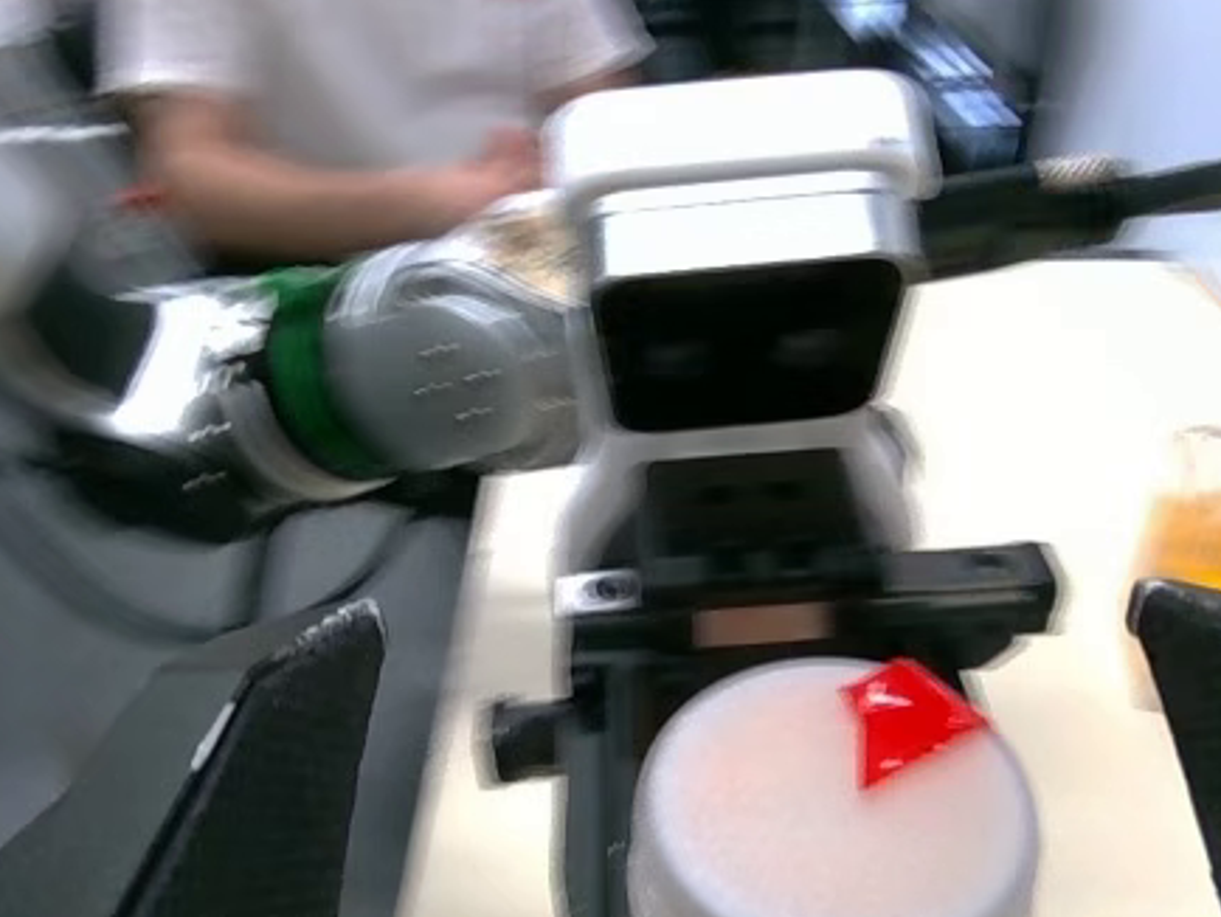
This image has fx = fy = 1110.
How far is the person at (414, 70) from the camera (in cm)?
95.3
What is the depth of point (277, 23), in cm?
89.3
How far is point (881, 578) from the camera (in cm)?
16.4
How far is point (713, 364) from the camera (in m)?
0.141
